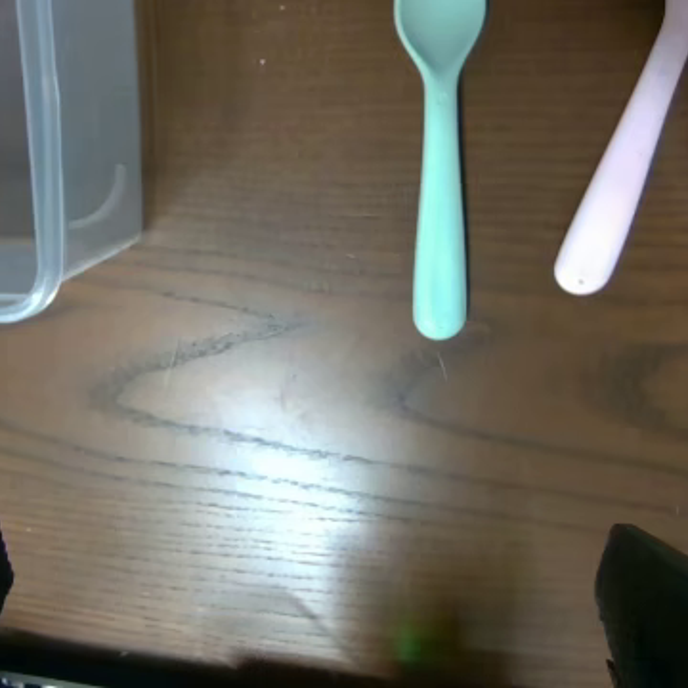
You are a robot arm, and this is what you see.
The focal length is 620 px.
Is this statement true or false: the mint spoon at <448, 31> is not to the left of the pink spoon at <593, 247>?
A) true B) false
B
In a copy of this image mirrored top-to-bottom, is the pink spoon at <593, 247> to the right or left of the mint spoon at <448, 31>?
A) left B) right
B
If this photo were turned upside down, which would then appear higher in it: the mint spoon at <448, 31> or the pink spoon at <593, 247>?
A) the mint spoon B) the pink spoon
B
If a scanner read this picture from top to bottom, which of the pink spoon at <593, 247> or the mint spoon at <448, 31> would get scanned first?
A) the pink spoon B) the mint spoon
B
